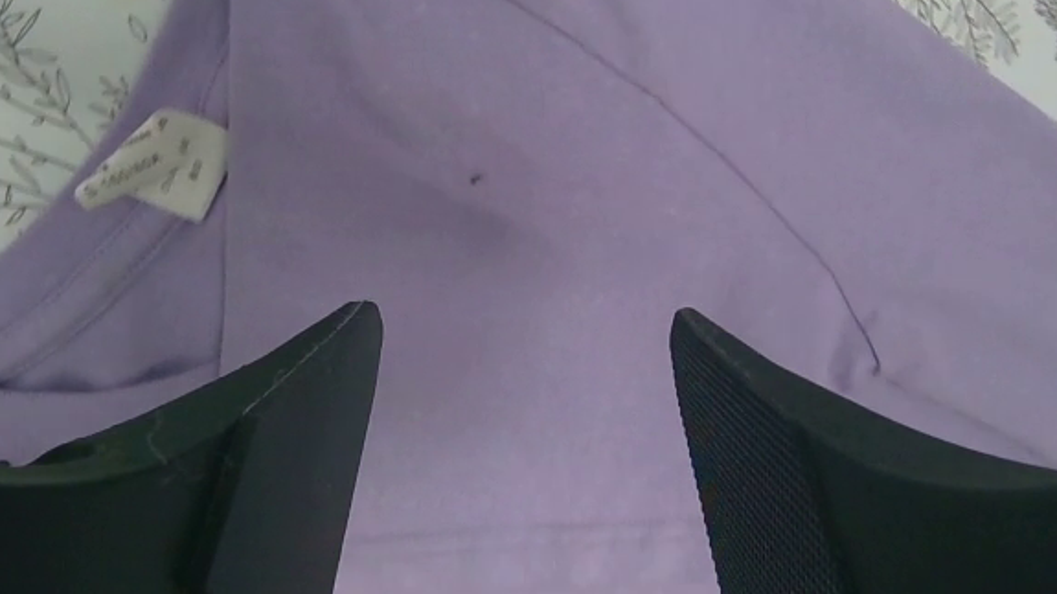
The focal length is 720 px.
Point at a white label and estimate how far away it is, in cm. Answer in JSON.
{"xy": [170, 164], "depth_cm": 17.9}
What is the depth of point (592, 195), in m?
0.21
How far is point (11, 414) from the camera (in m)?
0.18
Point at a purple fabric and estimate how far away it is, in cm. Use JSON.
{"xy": [546, 87], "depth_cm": 19.8}
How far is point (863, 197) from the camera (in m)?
0.23
